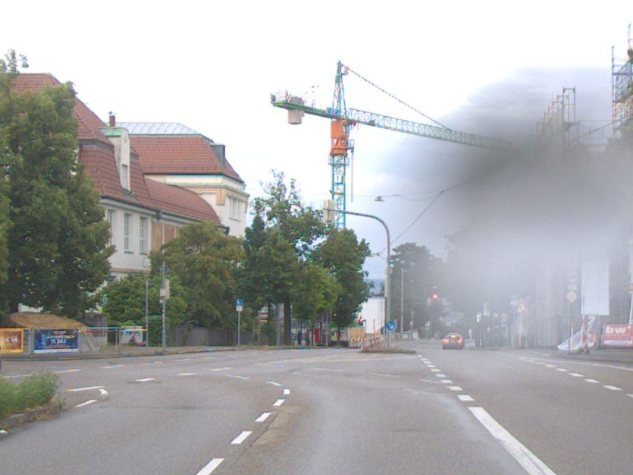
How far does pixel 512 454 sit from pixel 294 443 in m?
2.60

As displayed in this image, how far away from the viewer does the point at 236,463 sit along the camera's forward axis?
12309 millimetres

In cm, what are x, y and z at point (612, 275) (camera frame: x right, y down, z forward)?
(1850, 221, 7540)

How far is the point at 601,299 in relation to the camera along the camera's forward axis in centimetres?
7099

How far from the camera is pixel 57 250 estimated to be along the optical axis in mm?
59318

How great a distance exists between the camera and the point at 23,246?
62.3 metres

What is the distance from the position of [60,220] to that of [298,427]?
44.1m

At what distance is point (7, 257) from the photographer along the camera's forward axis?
181 feet

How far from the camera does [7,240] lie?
180 ft

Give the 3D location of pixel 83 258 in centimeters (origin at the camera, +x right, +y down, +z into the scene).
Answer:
(-1123, 99, 6038)

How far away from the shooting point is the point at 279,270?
79.2 meters

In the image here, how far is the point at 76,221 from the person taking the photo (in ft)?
198

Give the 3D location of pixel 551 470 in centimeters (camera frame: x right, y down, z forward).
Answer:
(231, 217, 1179)

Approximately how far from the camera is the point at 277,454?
13065 mm
